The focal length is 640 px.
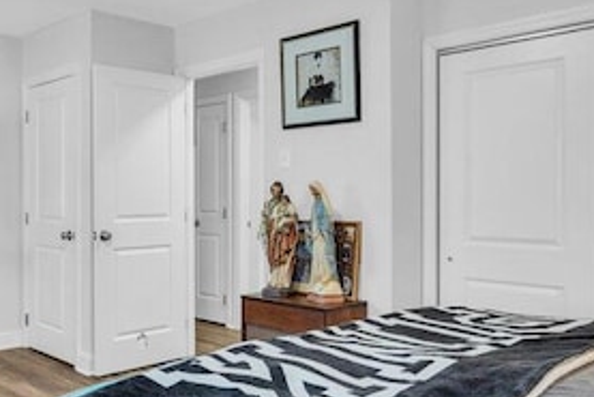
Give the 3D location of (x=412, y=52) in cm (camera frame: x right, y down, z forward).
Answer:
(58, -77, 352)

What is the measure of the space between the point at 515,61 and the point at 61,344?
3.33 meters

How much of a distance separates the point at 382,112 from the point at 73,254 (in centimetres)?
224

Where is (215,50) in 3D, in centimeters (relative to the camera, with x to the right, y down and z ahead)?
(-56, -99, 425)

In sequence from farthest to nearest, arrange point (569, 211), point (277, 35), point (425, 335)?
point (277, 35) → point (569, 211) → point (425, 335)

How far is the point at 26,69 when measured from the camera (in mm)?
4645

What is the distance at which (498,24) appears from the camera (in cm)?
334

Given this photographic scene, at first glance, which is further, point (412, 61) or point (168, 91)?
point (168, 91)

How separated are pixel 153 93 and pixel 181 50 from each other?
39cm

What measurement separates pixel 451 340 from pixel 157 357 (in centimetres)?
284

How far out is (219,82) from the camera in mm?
5832

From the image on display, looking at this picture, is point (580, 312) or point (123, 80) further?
point (123, 80)

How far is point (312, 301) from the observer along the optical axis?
11.0 feet

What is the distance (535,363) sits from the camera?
1723mm

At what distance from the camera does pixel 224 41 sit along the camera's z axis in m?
4.20

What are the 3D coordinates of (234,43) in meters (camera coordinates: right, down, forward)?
(-0.42, -1.00, 4.14)

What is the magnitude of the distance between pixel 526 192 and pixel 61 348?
3110 millimetres

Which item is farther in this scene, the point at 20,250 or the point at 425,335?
the point at 20,250

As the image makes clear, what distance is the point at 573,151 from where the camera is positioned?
3171 mm

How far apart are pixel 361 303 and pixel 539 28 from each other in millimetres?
1558

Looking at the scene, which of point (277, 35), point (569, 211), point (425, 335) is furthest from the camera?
point (277, 35)

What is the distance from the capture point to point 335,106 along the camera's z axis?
358cm

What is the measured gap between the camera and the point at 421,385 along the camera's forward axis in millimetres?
1514
